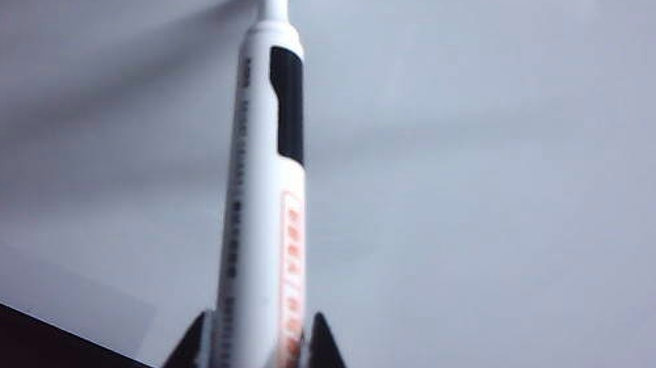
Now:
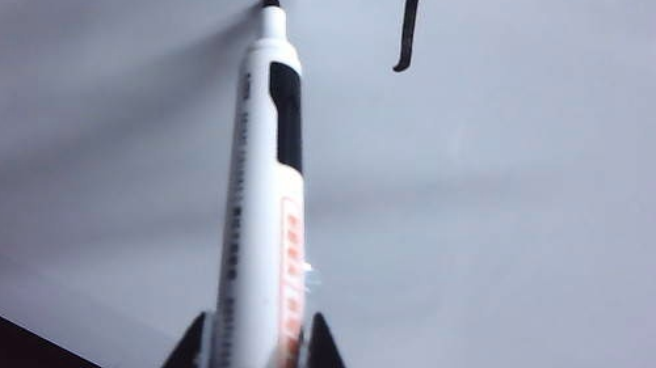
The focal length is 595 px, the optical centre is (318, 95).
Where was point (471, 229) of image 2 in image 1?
[353, 151]
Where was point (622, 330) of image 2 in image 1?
[496, 245]
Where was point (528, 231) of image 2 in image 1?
[404, 150]
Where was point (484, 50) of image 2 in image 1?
out of view
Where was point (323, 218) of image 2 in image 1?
[212, 145]
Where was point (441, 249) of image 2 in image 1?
[327, 172]
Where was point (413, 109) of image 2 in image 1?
hidden
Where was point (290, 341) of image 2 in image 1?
on the gripper
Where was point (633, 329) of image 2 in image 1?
[505, 243]
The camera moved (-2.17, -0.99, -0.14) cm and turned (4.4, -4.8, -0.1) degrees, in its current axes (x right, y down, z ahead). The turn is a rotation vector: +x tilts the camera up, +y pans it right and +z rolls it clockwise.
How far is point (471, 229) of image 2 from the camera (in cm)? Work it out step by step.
Same point in image 1: (353, 151)
Lens distortion: small
With the camera's turn undone = (353, 151) rotated by (-4.4, 4.8, 0.1) degrees = (404, 198)
Parallax in x = 404 − 471 = -67 px
Pixels from centre = 404 − 318 = 86 px
Depth = (focal length × move right − pixels from centre × move ahead) ÷ parallax = (595 × (-2.17) − 86 × (-0.14)) ÷ (-67) = (-1291.15 − (-12.04)) ÷ (-67) = -1279.11 ÷ (-67) = 19.1 cm
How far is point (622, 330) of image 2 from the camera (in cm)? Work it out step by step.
Same point in image 1: (496, 245)
Lens distortion: small
With the camera's turn undone = (496, 245) rotated by (-4.4, 4.8, 0.1) degrees = (556, 300)
Parallax in x = 556 − 622 = -66 px
Pixels from centre = 556 − 318 = 238 px
Depth = (focal length × move right − pixels from centre × move ahead) ÷ parallax = (595 × (-2.17) − 238 × (-0.14)) ÷ (-66) = (-1291.15 − (-33.32)) ÷ (-66) = -1257.83 ÷ (-66) = 19.1 cm
